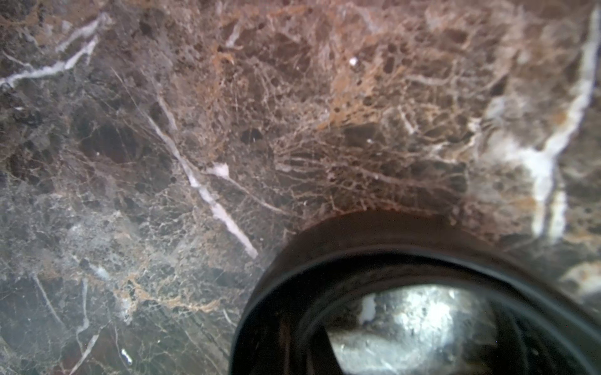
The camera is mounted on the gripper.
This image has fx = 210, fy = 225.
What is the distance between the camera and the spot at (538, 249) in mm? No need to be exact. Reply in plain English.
From where the picture was taken, the spot at (538, 249) is about 71 millimetres away.
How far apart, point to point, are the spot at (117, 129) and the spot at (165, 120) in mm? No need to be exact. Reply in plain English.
Taking depth into account, the spot at (117, 129) and the spot at (165, 120) are 28 millimetres apart.
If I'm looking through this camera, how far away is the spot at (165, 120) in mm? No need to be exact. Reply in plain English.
From the look of it, the spot at (165, 120) is 98 millimetres from the camera.
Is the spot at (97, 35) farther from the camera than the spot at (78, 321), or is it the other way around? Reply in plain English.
In this photo, of the spot at (97, 35) and the spot at (78, 321), the more distant one is the spot at (78, 321).
